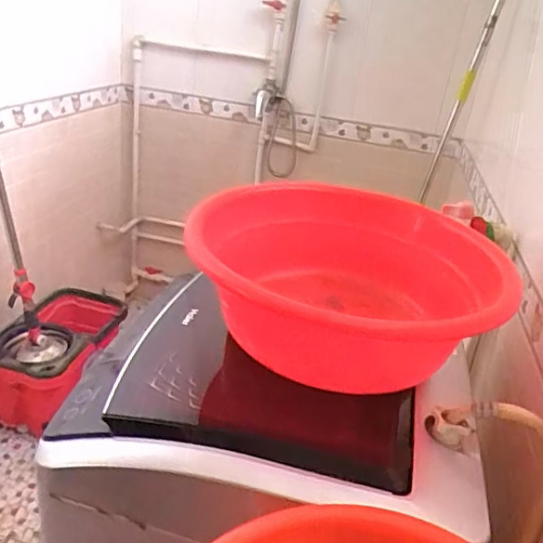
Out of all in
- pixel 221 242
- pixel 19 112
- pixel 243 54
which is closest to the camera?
pixel 221 242

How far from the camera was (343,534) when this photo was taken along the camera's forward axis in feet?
1.688

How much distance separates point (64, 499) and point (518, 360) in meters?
0.685

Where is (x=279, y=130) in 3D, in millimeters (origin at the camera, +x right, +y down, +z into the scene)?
(29, -516, 1986)

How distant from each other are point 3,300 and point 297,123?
1131mm

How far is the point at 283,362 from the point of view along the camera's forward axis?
2.059 ft

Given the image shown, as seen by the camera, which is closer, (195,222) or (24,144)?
(195,222)

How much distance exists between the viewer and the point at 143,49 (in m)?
2.001

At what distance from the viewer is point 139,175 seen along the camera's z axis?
2248mm

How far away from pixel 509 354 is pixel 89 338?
1254 mm

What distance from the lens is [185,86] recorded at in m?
2.011

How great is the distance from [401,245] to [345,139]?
3.811 ft

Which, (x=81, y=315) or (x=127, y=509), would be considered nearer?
(x=127, y=509)

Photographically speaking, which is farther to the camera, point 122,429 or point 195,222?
point 195,222

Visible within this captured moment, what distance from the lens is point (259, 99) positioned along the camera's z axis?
189.3 cm

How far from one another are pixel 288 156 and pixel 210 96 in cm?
36.2

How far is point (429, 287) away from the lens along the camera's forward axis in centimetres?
81.7

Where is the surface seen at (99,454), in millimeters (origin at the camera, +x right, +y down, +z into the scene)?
(-187, 198, 595)

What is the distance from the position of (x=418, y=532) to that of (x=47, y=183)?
1.731 metres

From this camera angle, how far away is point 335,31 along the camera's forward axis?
1811 millimetres

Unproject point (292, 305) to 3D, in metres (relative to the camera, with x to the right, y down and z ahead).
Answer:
(0.020, 0.033, 0.532)

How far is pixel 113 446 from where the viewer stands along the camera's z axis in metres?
0.592

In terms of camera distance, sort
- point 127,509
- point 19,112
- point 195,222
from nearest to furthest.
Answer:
point 127,509 → point 195,222 → point 19,112
